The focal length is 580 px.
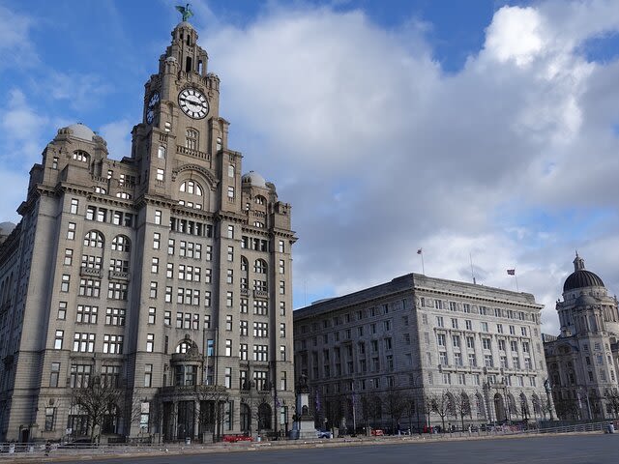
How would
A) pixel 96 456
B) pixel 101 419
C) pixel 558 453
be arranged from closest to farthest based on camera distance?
pixel 558 453
pixel 96 456
pixel 101 419

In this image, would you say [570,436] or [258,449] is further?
[570,436]

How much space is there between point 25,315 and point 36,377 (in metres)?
8.52

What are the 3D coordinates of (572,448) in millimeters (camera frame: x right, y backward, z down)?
(19834, -43713, 16310)

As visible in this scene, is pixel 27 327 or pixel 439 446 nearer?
pixel 439 446

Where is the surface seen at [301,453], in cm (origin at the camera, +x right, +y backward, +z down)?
(-67, -4792, 1826)

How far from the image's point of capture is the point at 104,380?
79903 millimetres

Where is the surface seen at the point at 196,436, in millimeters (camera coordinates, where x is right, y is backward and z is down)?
(-15277, -79132, 27727)

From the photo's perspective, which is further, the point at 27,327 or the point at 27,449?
the point at 27,327

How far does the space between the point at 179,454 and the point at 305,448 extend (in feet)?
47.5

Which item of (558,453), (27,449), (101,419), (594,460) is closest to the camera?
(594,460)

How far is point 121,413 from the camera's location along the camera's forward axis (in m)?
80.2

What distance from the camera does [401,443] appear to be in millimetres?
65515

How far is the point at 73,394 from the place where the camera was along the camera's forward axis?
254 ft

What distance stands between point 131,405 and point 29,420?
12.6m

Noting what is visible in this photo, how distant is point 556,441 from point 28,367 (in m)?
65.8

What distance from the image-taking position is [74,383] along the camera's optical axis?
261 feet

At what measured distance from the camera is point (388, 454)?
40.9m

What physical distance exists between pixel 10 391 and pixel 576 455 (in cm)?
7266

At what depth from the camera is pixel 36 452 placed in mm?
50348

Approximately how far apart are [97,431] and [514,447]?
5230cm

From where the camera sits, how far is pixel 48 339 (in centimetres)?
7855

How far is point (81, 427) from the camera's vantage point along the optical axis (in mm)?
77682
